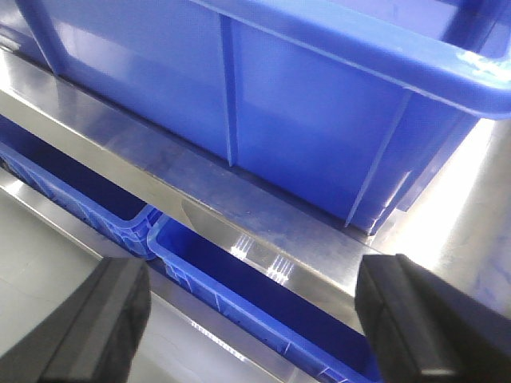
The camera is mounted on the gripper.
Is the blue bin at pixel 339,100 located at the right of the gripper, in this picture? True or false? true
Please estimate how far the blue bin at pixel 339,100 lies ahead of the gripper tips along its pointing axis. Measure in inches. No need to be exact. 4in along the approach axis.
